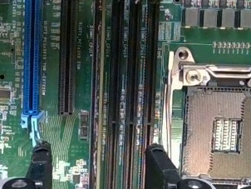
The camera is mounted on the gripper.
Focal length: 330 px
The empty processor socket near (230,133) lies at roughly 8.3 inches from the camera.
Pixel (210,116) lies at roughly 8.1 inches from the camera.
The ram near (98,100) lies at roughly 7.7 inches from the camera.
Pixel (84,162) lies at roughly 8.0 inches from the camera.
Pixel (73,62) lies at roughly 7.4 inches from the camera.
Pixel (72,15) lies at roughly 7.2 inches from the camera.
